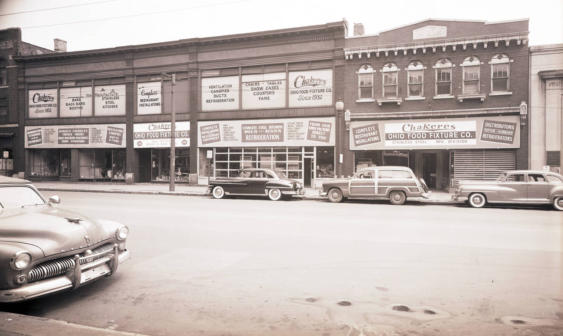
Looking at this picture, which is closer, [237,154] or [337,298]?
[337,298]

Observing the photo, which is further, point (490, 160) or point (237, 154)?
point (237, 154)

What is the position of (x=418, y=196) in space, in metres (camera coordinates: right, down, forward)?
(5.77, 1.19, 15.17)

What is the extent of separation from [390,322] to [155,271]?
3646 millimetres

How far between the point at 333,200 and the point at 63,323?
44.6 ft

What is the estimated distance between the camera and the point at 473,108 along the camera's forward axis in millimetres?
19984

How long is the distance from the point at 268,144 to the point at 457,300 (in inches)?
764

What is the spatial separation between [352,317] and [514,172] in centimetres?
1355

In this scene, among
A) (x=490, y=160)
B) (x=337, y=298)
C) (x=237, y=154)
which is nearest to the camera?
(x=337, y=298)

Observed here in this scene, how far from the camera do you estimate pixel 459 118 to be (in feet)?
66.4

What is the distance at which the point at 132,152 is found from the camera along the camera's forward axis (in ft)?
85.5

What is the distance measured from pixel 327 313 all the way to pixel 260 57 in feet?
70.7

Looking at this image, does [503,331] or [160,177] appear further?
[160,177]

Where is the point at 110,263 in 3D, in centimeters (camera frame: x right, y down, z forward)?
(-226, 127, 477)

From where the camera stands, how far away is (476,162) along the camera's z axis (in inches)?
792

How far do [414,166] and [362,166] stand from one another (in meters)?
3.18

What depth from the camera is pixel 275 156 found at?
23.5 metres

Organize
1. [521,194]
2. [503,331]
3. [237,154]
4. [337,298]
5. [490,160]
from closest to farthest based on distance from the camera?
[503,331]
[337,298]
[521,194]
[490,160]
[237,154]

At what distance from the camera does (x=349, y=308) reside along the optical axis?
13.9 feet

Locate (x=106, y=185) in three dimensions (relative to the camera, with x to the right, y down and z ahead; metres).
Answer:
(-12.19, 1.25, 25.14)

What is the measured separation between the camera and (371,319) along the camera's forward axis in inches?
155

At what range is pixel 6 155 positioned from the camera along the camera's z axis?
1146 inches

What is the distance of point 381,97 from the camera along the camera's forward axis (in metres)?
21.4
